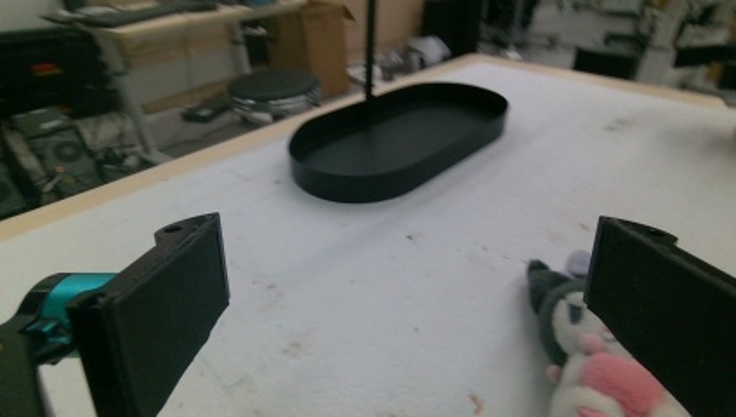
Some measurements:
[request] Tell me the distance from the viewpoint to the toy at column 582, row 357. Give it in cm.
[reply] 16.7 centimetres
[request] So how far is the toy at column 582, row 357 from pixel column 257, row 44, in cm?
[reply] 235.2 centimetres
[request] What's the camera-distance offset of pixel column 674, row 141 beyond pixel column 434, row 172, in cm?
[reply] 7.4 centimetres
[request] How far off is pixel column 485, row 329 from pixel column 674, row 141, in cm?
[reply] 40.1 centimetres
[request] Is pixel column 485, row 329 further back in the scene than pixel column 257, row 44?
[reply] No
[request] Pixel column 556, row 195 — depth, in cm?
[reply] 36.0 centimetres
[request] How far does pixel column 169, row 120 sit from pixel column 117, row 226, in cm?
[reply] 192.9 centimetres
